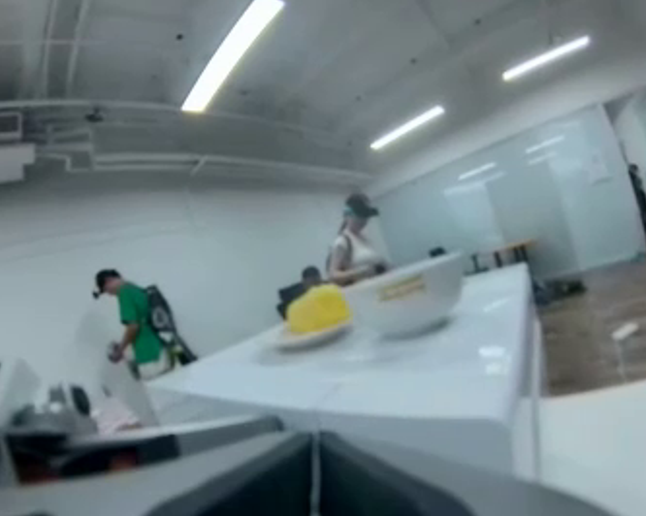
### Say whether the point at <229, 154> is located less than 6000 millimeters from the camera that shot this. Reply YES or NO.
YES

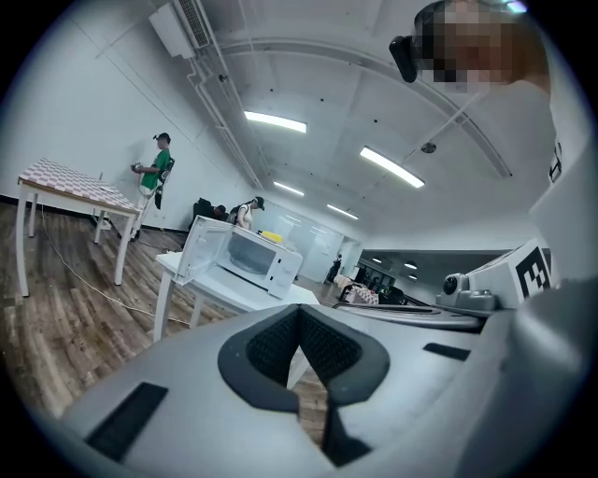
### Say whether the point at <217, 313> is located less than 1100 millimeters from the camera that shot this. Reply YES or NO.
NO

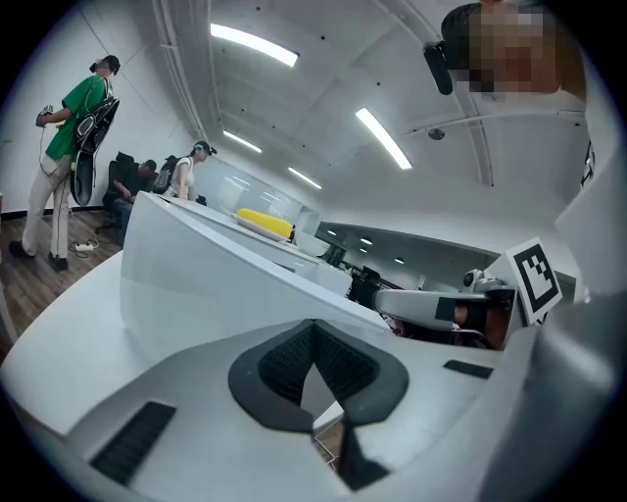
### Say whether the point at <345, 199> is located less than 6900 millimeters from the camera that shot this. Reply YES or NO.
YES

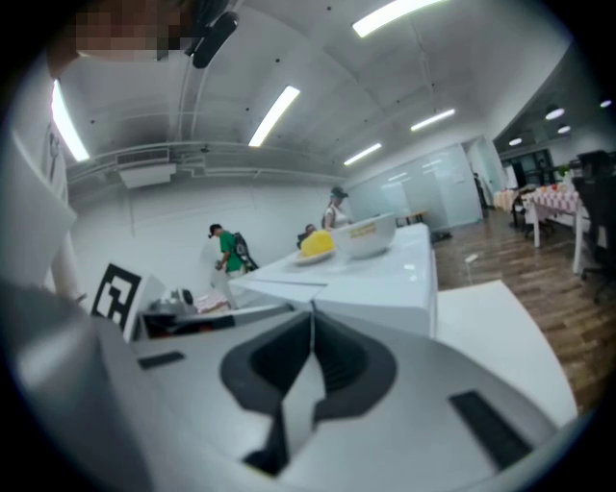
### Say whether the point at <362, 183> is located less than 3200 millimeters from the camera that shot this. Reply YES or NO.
NO

